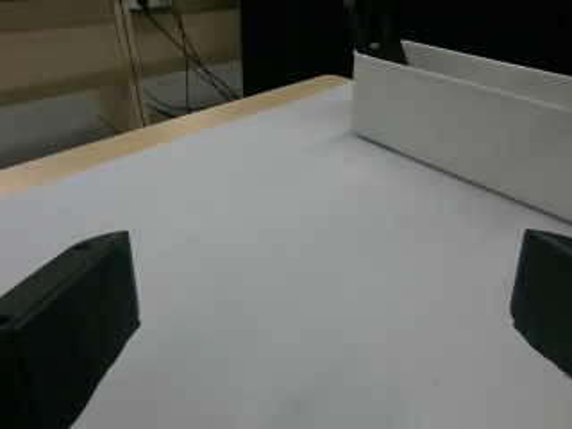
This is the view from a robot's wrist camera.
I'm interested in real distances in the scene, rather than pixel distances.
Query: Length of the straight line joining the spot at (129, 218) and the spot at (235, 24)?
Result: 1698 mm
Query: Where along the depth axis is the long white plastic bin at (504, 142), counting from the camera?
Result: 335 mm or so.
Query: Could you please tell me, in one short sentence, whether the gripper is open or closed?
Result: The gripper is open, with its two fingers wide apart.
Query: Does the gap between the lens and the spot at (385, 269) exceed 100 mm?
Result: yes
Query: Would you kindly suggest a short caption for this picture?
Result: Robot gripper above a mostly bare tabletop
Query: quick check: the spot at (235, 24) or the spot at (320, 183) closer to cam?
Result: The spot at (320, 183), I think.
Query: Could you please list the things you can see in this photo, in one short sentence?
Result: There is a white-topped table with a wooden edge, a long white bin with a black object sticking out, two dark gripper fingers, and some cables and wooden furniture in the background.
